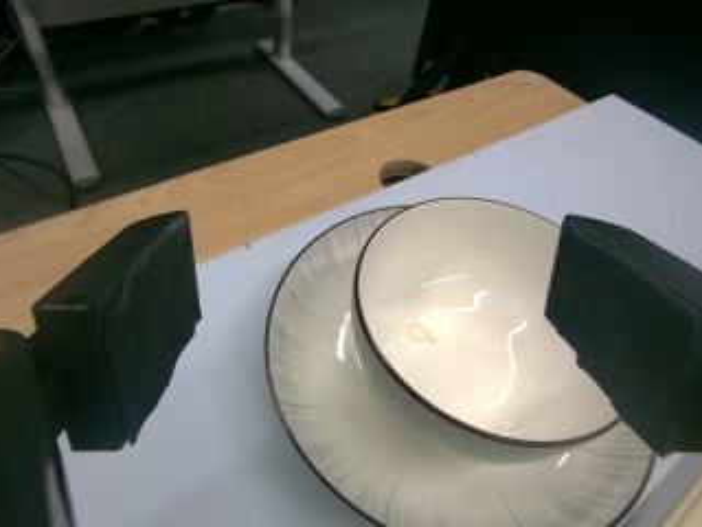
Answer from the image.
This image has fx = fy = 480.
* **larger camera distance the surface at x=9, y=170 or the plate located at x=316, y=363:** surface at x=9, y=170
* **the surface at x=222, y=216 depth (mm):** 332
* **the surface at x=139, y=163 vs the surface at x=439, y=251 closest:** surface at x=439, y=251
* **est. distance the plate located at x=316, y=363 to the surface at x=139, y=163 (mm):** 1264
